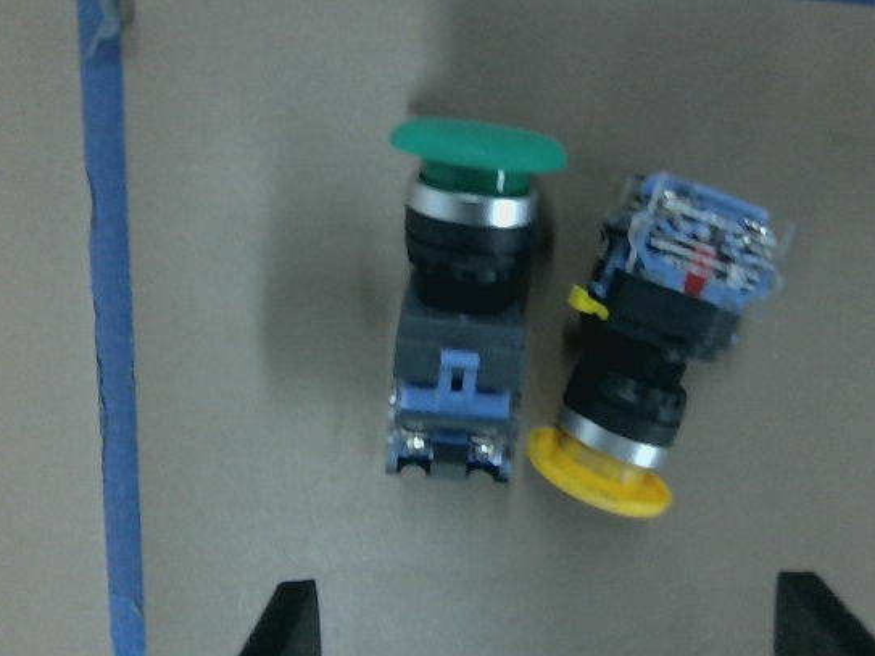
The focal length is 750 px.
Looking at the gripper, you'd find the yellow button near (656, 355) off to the right in this shot.
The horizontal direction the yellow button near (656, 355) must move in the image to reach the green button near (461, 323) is left.
